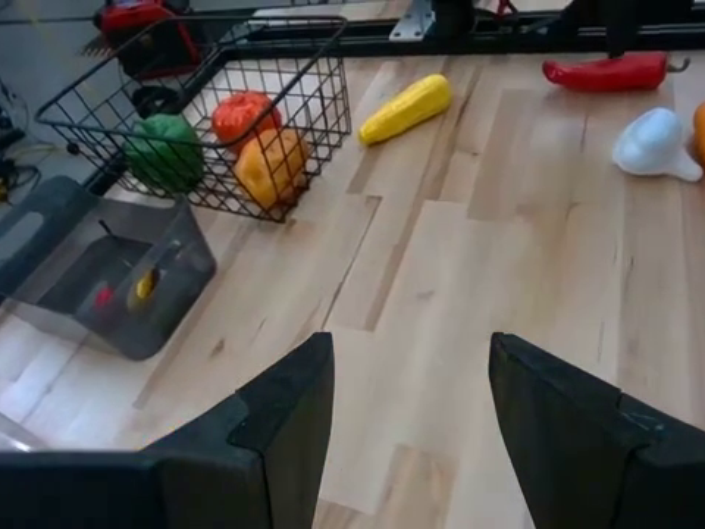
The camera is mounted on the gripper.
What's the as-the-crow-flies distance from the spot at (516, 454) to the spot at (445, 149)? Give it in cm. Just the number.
45.8

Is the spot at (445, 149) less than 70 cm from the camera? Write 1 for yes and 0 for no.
1

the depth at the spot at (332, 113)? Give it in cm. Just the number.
60.1

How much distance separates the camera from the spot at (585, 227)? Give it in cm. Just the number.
40.2

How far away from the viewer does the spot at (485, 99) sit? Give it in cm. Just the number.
55.4

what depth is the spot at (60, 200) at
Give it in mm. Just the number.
501

